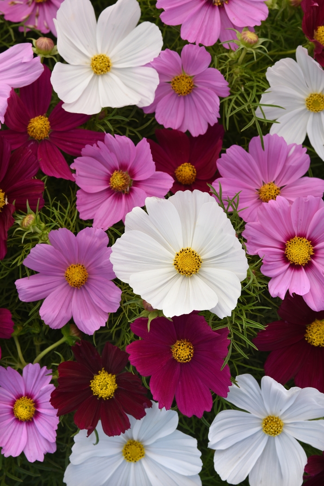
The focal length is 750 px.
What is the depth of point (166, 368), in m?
0.465
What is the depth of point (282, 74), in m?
0.504
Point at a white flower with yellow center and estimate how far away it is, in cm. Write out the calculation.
Location: (181, 255)
Opposite edges: (125, 222), (240, 289)
Size in the image = sqrt((240 - 125)**2 + (289 - 222)**2) = 133 px
Actual size ~ 7.9 cm
Distance = focal length * actual size / size in the image = 750 * 7.9 / 133 = 44.5 cm
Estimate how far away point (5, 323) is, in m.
0.474
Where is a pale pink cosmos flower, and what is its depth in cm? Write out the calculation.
Location: (116, 179)
Opposite edges: (77, 205), (151, 157)
Size in the image = sqrt((151 - 77)**2 + (205 - 157)**2) = 88 px
Actual size ~ 5.8 cm
Distance = focal length * actual size / size in the image = 750 * 5.8 / 88 = 49.4 cm
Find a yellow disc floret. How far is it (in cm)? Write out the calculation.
Location: (187, 261)
Opposite edges: (179, 251), (195, 273)
Size in the image = sqrt((195 - 179)**2 + (273 - 251)**2) = 27 px
Actual size ~ 1.6 cm
Distance = focal length * actual size / size in the image = 750 * 1.6 / 27 = 44.4 cm
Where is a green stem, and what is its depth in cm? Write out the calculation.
Location: (49, 349)
Opposite edges: (32, 363), (65, 337)
Size in the image = sqrt((65 - 32)**2 + (363 - 337)**2) = 42 px
Actual size ~ 2.7 cm
Distance = focal length * actual size / size in the image = 750 * 2.7 / 42 = 48.2 cm
